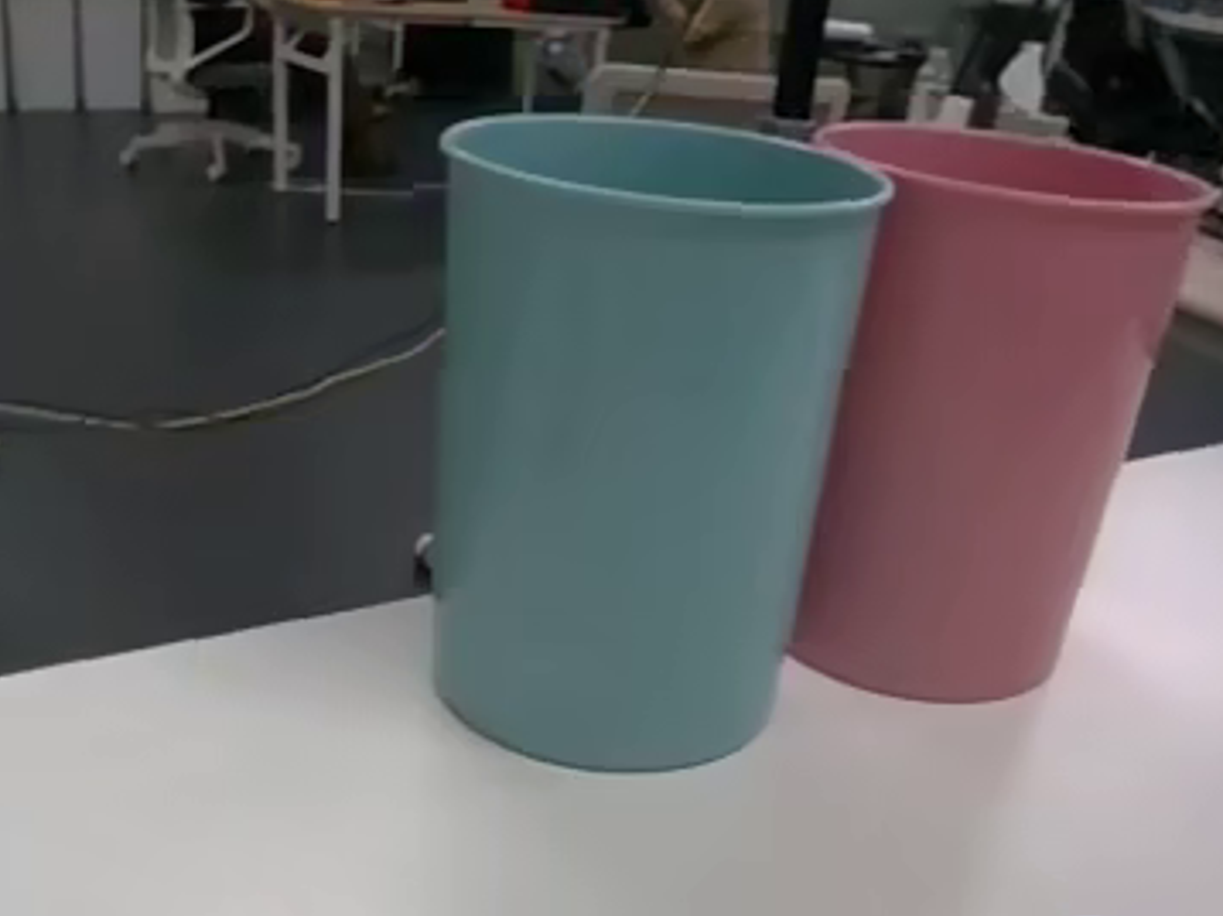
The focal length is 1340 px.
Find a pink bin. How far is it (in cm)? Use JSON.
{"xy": [1006, 340], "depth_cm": 51.4}
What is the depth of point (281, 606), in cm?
233.3
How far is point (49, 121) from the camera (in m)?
6.537
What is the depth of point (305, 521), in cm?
265.3
